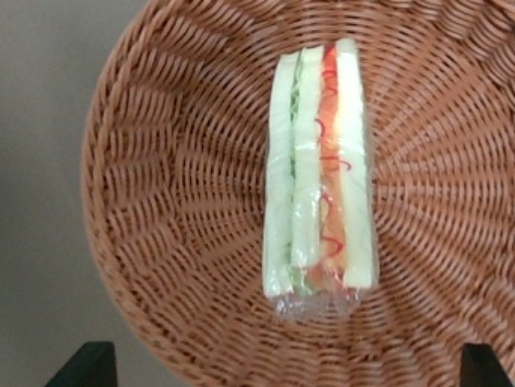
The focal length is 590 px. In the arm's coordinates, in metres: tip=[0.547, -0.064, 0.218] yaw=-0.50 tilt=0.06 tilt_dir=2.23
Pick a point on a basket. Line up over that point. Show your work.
Basket: pixel (500, 173)
Where the gripper would land: (320, 252)
Gap right in the image ≈ 0.102 m
Gap up in the image ≈ 0.018 m
Image right, in the arm's axes = (cos(yaw), sin(yaw)) = (cos(-0.50), sin(-0.50)) = (0.878, -0.479)
Image up, in the arm's axes = (-sin(yaw), cos(yaw)) = (0.479, 0.878)
Move = gap right · image right + gap up · image up = 0.102 · (0.878, -0.479) + 0.018 · (0.479, 0.878) = (0.098, -0.033) m
New position = tip + move = (0.547, -0.064) + (0.098, -0.033) = (0.645, -0.097) m
Distance to move = √(0.098² + (-0.033)²) = 0.103 m
Lined up to begin with (within 0.02 m)? 0.103 ≥ 0.02, so no
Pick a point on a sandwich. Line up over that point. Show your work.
Sandwich: pixel (319, 179)
Where the gripper would land: (320, 252)
Gap right in the image ≈ -0.002 m
Gap up in the image ≈ 0.029 m
Image right, in the arm's axes = (cos(yaw), sin(yaw)) = (cos(-0.50), sin(-0.50)) = (0.878, -0.479)
Image up, in the arm's axes = (-sin(yaw), cos(yaw)) = (0.479, 0.878)
Move = gap right · image right + gap up · image up = -0.002 · (0.878, -0.479) + 0.029 · (0.479, 0.878) = (0.012, 0.026) m
New position = tip + move = (0.547, -0.064) + (0.012, 0.026) = (0.559, -0.038) m
Distance to move = √(0.012² + 0.026²) = 0.029 m
Lined up to begin with (within 0.02 m)? 0.029 ≥ 0.02, so no
